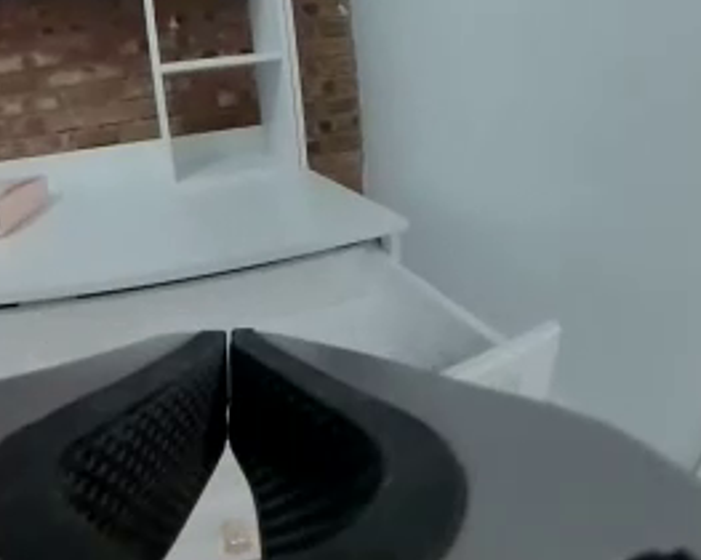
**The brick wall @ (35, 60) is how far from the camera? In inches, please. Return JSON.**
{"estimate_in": 27.3}

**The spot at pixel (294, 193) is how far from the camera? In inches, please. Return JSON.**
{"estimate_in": 27.9}

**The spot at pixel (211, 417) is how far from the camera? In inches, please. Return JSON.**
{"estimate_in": 4.3}

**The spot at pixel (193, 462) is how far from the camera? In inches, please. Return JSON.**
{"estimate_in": 4.1}

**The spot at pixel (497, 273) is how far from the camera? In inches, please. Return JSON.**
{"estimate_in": 35.3}

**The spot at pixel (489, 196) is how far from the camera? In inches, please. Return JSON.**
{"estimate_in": 33.3}

